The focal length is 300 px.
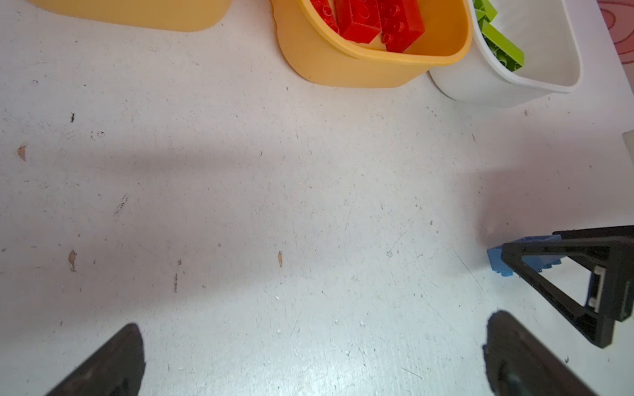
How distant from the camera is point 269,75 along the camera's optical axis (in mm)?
232

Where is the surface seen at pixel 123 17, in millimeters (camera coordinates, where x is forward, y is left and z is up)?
(172, 123, 107)

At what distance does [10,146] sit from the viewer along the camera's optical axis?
15.1cm

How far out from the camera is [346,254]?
23.9 centimetres

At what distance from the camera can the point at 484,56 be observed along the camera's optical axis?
25.8 centimetres

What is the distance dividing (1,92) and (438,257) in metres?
0.330

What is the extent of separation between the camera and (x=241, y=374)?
192 millimetres

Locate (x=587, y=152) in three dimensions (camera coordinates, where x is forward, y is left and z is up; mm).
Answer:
(433, -358, 59)

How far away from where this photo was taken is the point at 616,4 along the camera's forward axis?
59.3cm

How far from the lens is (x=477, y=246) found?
1.002 feet

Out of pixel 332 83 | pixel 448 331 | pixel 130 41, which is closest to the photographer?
pixel 130 41

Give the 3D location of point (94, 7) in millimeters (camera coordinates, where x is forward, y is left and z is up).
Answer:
(161, 134, 107)

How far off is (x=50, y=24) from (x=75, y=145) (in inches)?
3.02

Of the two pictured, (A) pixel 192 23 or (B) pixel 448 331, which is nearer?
(A) pixel 192 23

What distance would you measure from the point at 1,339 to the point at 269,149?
17.6 centimetres

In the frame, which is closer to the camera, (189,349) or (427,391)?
(189,349)

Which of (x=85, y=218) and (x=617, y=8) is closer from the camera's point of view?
(x=85, y=218)

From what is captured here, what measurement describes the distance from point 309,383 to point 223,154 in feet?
0.510

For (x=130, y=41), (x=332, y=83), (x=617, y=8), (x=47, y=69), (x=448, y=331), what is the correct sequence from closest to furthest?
(x=47, y=69)
(x=130, y=41)
(x=332, y=83)
(x=448, y=331)
(x=617, y=8)

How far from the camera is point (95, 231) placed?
0.542ft

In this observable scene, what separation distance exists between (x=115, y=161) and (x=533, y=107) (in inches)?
18.16

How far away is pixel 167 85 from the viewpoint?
195mm

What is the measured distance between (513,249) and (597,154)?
293 mm
